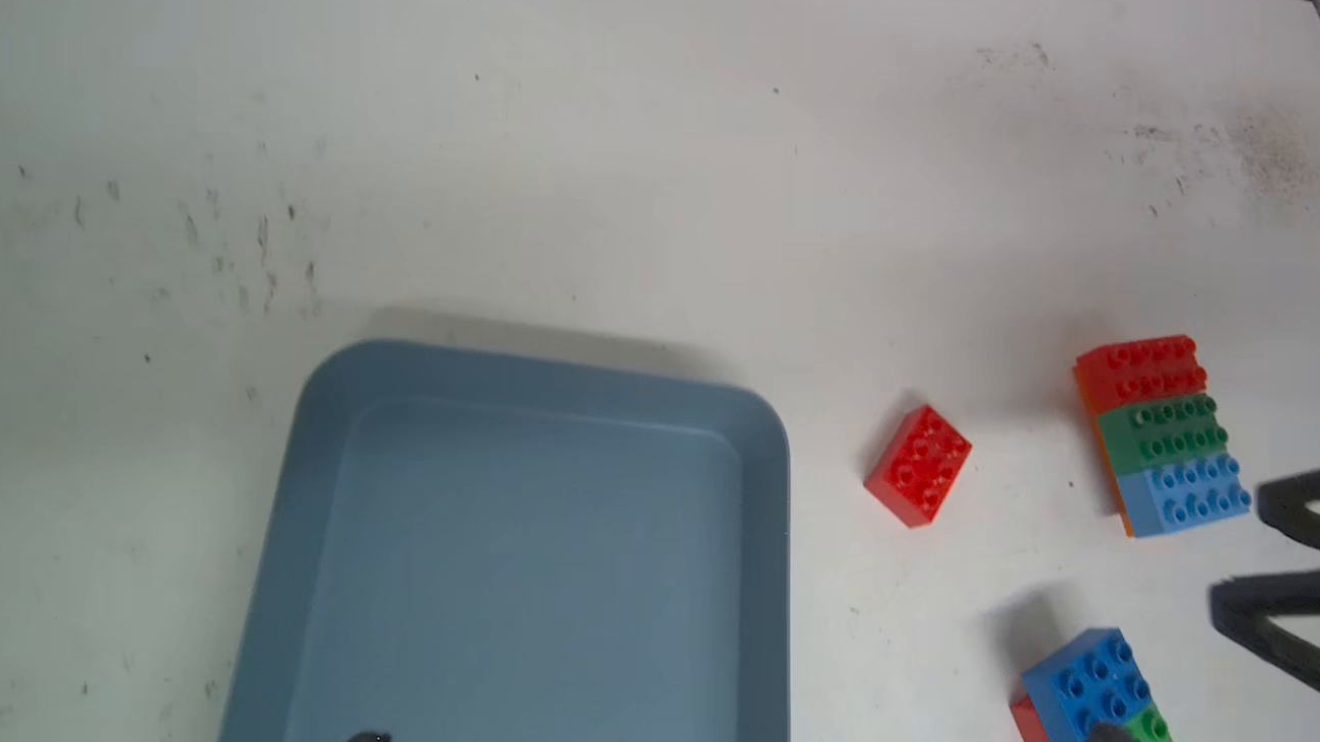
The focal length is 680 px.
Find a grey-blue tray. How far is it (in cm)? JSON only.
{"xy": [522, 584], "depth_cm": 28.0}
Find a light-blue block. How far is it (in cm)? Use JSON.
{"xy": [1179, 495], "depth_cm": 35.4}
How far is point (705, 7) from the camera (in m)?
0.407
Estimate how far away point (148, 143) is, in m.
0.290
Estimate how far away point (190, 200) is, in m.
0.288
